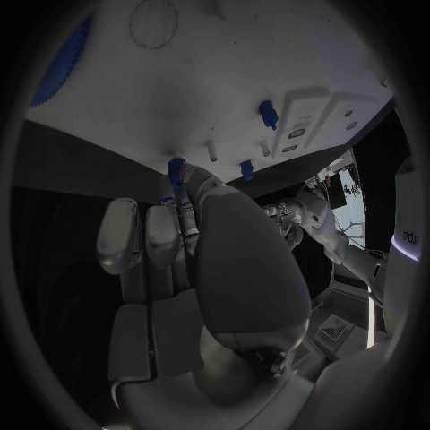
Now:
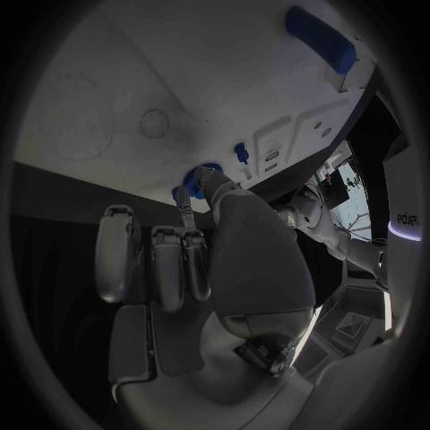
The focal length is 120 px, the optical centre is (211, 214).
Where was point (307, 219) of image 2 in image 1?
[316, 218]
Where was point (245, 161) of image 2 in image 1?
[272, 125]
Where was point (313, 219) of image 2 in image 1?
[321, 219]
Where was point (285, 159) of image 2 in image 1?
[305, 143]
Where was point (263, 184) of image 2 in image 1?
[273, 169]
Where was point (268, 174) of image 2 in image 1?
[284, 157]
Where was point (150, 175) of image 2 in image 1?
[138, 120]
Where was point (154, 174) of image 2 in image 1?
[143, 119]
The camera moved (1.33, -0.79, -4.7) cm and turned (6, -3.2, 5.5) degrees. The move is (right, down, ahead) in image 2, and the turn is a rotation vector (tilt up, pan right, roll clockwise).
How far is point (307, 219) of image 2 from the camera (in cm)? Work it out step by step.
Match in image 1: (316, 218)
Lens distortion: too large to triangulate
Depth by eye ≈ 28.4 cm
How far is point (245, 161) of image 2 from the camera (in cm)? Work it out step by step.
Match in image 1: (272, 125)
Lens distortion: too large to triangulate
Depth by eye ≈ 14.1 cm
